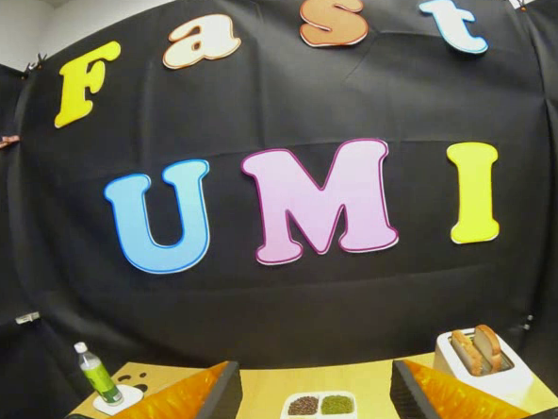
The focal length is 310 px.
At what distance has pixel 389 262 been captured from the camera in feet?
2.44

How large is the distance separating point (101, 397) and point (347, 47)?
1294 millimetres

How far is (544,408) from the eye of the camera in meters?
0.29

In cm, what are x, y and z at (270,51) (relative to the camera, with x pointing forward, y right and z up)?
(77.8, -4.1, 52.0)

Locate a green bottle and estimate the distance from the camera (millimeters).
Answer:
[97, 375], 548 millimeters

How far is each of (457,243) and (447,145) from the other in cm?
31.0

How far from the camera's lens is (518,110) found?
71.2 centimetres

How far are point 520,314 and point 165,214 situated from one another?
3.769 ft

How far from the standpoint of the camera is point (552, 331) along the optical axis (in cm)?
64.1

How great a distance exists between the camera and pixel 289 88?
2.530 ft

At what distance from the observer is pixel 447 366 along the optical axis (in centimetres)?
38.3

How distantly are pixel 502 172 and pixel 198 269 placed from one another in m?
0.92

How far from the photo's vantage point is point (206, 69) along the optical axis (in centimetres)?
79.0

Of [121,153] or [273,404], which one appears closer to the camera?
[273,404]

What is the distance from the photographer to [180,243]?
2.599 ft

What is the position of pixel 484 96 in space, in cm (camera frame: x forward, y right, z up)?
(72.3, 59.3, 41.8)

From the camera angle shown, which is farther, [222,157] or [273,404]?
[222,157]

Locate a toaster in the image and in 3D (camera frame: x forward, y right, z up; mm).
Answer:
(484, 367), at (350, 326, -283)
